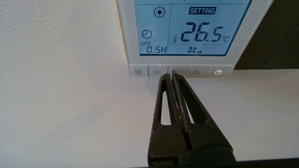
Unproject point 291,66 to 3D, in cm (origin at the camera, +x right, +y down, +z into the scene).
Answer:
(12.4, -1.7, 13.0)

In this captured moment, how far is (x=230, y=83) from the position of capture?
0.561 ft

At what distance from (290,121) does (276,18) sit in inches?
9.20

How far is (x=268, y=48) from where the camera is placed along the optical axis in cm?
11.5

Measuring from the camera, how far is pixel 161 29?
0.099 meters

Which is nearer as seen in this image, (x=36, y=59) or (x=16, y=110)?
(x=36, y=59)

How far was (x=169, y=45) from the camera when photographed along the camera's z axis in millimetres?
107

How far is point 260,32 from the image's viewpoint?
0.341 feet

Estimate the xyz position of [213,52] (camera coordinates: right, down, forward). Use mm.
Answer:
(45, -24, 108)

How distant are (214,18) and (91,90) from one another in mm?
150

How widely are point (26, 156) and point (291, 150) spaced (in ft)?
2.189

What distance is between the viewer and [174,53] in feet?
0.364

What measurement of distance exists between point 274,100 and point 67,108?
285mm

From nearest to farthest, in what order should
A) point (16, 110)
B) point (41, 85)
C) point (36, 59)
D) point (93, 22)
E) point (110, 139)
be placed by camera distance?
point (93, 22), point (36, 59), point (41, 85), point (16, 110), point (110, 139)

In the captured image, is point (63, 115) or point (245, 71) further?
point (63, 115)

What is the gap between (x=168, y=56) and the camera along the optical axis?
0.374 feet

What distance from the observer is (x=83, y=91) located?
182mm

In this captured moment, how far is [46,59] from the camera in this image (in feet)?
0.466

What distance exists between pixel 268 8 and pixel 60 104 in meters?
0.236

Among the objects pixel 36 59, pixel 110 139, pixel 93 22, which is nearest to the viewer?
pixel 93 22

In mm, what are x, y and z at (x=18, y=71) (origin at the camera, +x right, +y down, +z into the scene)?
(-138, -15, 156)

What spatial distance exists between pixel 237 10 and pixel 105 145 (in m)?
0.333

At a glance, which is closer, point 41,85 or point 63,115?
point 41,85
